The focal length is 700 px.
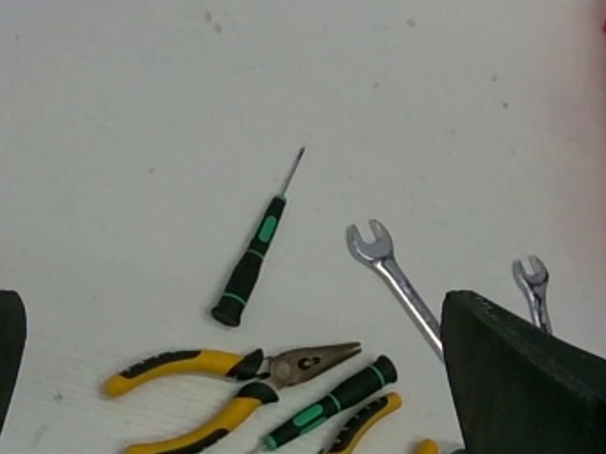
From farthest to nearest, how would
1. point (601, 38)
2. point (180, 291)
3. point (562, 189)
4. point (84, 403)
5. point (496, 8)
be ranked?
point (601, 38), point (496, 8), point (562, 189), point (180, 291), point (84, 403)

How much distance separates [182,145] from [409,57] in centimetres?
22.1

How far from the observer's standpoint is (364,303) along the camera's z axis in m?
0.474

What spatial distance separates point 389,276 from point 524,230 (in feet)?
0.460

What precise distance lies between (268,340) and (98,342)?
0.105 m

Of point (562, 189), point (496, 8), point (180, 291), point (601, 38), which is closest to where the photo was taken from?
point (180, 291)

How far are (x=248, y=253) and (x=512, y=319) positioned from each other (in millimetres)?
326

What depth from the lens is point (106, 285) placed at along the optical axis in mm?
404

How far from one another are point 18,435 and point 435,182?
0.343 metres

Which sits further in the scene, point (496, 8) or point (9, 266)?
point (496, 8)

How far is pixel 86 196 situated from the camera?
419 millimetres

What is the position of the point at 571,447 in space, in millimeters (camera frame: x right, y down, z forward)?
(34, 28, 91)

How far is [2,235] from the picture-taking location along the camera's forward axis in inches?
15.33

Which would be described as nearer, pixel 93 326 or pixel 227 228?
pixel 93 326

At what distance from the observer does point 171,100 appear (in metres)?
0.470

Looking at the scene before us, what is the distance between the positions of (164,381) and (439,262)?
222 mm

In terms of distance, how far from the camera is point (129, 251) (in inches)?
16.46

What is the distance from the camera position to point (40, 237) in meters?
0.398

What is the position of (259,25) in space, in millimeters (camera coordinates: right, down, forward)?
(-34, -152, 525)

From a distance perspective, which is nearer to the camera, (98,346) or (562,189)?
(98,346)

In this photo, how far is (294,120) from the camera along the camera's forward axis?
19.94 inches

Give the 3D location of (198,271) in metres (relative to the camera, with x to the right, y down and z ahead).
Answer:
(-0.066, 0.028, 0.432)

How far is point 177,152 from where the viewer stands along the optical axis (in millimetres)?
457
